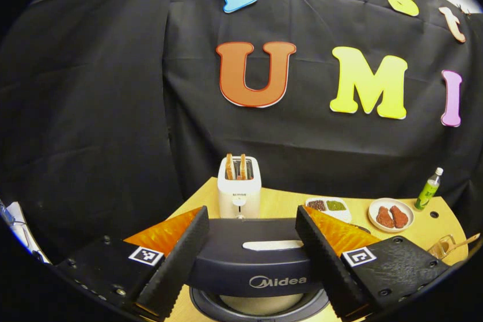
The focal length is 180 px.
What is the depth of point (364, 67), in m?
0.576
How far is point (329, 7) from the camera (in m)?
0.524
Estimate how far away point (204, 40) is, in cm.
64.9
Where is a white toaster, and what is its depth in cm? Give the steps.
Location: (238, 190)
Edges: (218, 187), (261, 187)
Size in pixels = 261 - 218 = 43 px
Real size ≈ 11.1 cm
Depth = focal length · real size / size in pixels = 180 · 11.1 / 43 = 46.5 cm
